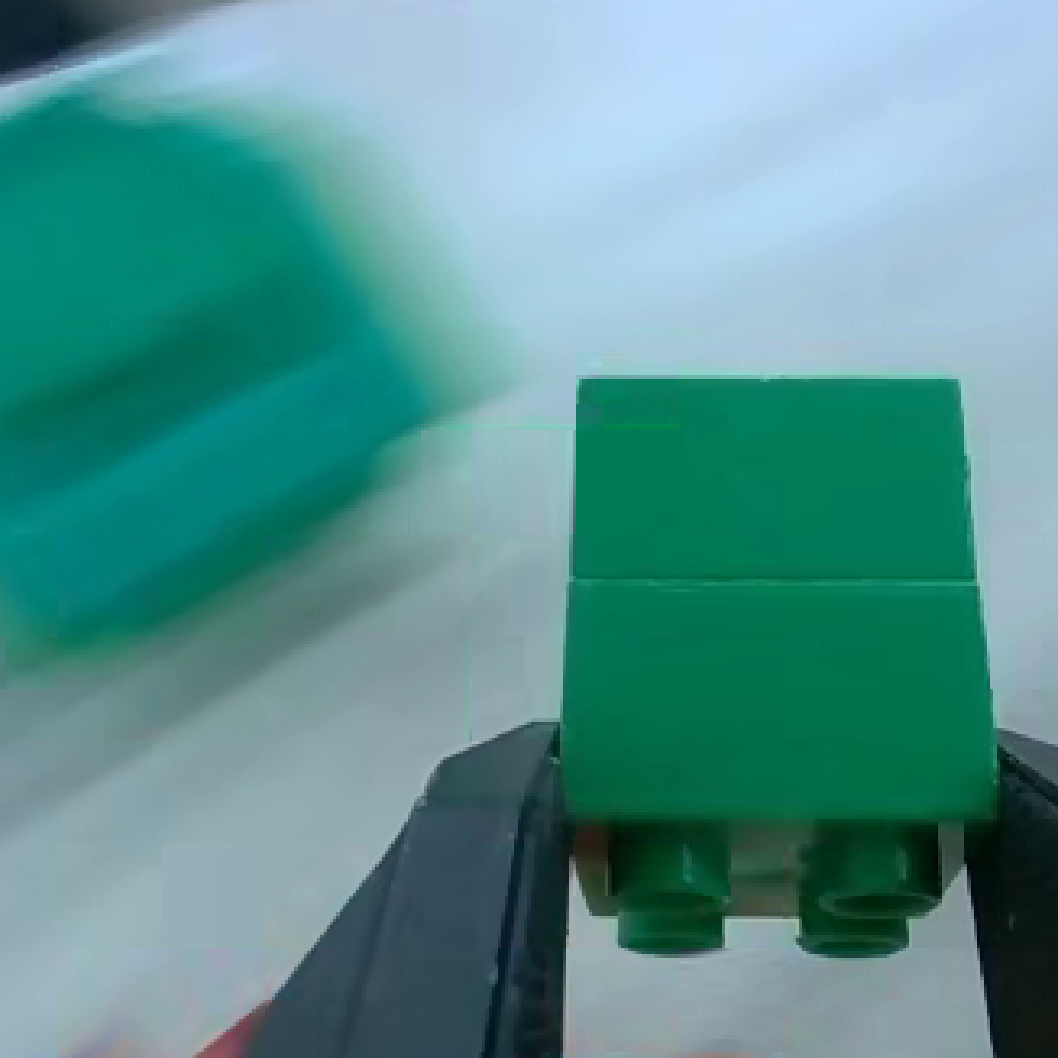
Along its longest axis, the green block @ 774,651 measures 1.7 inches.
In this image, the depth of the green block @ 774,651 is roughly 3.6 inches.
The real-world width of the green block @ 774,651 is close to 1.2 inches.
